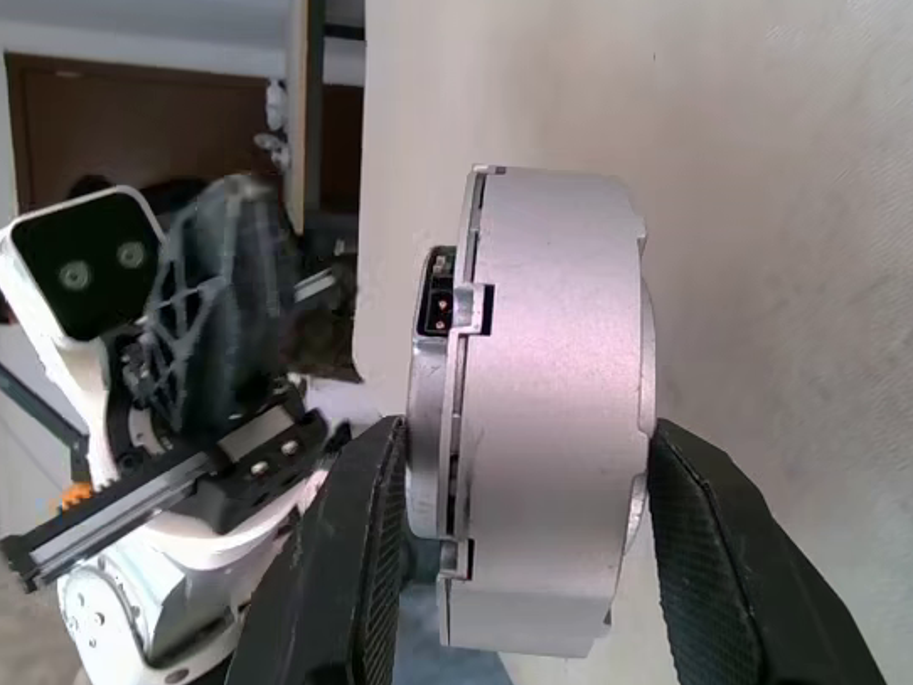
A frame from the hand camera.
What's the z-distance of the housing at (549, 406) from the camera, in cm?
Around 9 cm.

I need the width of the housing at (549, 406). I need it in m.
I'd put it at 0.03 m.

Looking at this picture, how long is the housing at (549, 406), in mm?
Probably 76 mm.

